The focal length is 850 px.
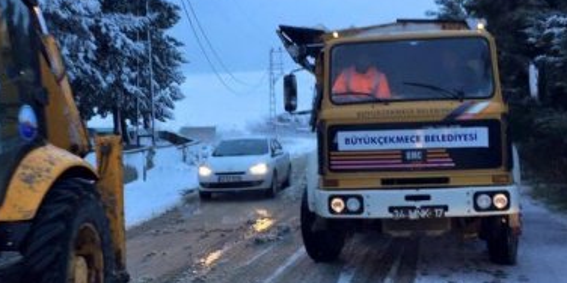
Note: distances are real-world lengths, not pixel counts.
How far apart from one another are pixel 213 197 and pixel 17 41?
13675 mm

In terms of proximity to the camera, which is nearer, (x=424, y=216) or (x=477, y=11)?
(x=424, y=216)

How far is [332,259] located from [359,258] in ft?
1.48

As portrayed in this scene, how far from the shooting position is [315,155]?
934cm

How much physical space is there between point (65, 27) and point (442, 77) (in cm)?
1637

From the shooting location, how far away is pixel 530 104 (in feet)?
52.9

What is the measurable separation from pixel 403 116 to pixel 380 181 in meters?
0.69

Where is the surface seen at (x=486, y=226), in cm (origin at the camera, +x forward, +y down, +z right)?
(906, 91, 215)

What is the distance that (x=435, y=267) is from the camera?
359 inches

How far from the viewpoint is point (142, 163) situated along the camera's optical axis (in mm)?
22032

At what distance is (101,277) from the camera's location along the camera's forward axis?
19.1 ft

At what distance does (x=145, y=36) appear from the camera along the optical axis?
108 feet

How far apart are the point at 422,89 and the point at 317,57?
1670mm

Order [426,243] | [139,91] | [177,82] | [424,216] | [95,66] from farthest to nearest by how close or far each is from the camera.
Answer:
[177,82]
[139,91]
[95,66]
[426,243]
[424,216]

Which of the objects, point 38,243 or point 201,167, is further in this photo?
point 201,167

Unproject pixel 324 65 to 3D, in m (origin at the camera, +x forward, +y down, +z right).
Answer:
(9.12, -0.82, 0.45)

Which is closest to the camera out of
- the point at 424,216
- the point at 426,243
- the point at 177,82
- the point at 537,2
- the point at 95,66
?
the point at 424,216

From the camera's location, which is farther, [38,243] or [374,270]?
[374,270]

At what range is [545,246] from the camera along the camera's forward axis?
10.6 m

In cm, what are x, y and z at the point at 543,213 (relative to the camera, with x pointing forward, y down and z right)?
(1450, 122, 442)

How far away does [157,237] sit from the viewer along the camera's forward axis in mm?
12143

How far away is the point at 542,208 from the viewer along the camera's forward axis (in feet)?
49.9

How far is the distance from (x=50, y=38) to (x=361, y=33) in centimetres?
425
